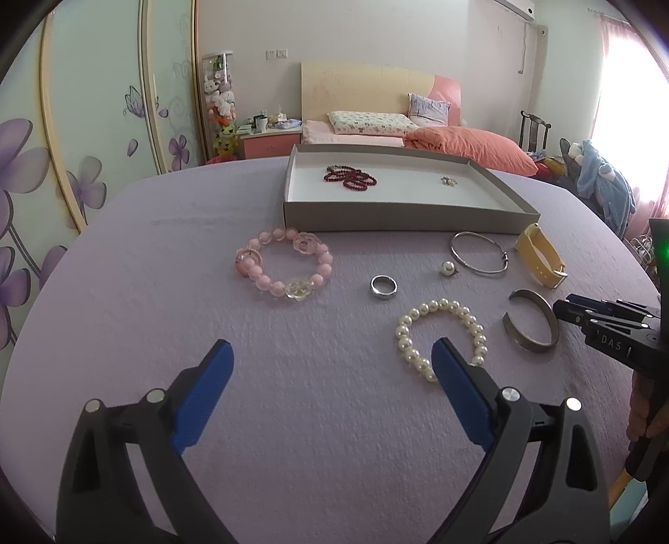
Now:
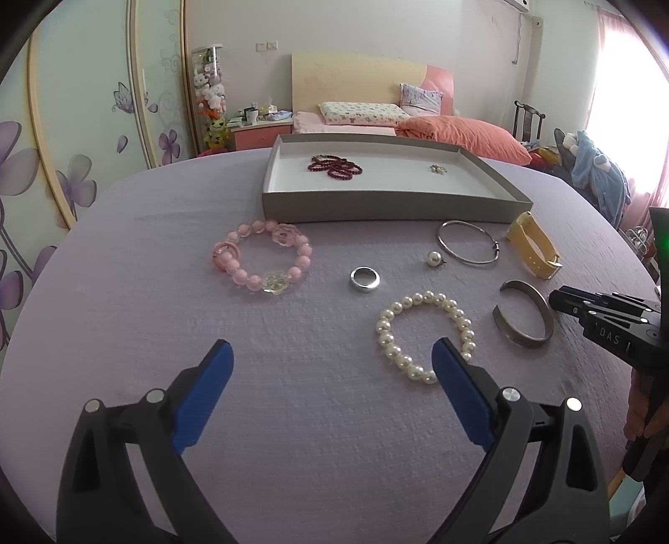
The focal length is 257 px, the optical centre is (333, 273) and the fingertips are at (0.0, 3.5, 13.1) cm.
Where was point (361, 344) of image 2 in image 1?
[382, 348]
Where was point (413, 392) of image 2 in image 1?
[431, 393]
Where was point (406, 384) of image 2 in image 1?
[424, 386]
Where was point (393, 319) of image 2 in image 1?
[411, 325]
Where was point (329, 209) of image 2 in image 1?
[348, 219]
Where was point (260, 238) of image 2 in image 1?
[280, 246]
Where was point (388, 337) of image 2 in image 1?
[407, 342]
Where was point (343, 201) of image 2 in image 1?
[360, 212]
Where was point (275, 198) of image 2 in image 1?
[295, 207]
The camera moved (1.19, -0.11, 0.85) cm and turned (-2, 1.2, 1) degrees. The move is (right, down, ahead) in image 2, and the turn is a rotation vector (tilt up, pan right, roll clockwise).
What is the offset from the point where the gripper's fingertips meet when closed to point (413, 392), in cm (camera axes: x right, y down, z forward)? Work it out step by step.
Same point in image 1: (431, 393)
Lens distortion: too large to triangulate
Estimated depth ~ 13.3 cm
Right of the camera ~ 4.7 cm
Down from the camera ~ 6.9 cm
From the fingertips = (right, down, depth) - fingertips = (4.7, 6.9, 13.3) - (0.0, 3.5, 13.1) = (4.7, 3.4, 0.2) cm
If I closed now, would that point be between the fingertips? no
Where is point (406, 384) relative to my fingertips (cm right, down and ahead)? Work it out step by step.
Same point in image 1: (424, 386)
Lens distortion: too large to triangulate
Estimated depth ~ 13.7 cm
Right of the camera ~ 4.3 cm
Down from the camera ~ 6.5 cm
From the fingertips = (right, down, depth) - fingertips = (4.3, 6.5, 13.7) - (0.0, 3.5, 13.1) = (4.3, 3.0, 0.6) cm
If I closed now, would that point be between the fingertips? no
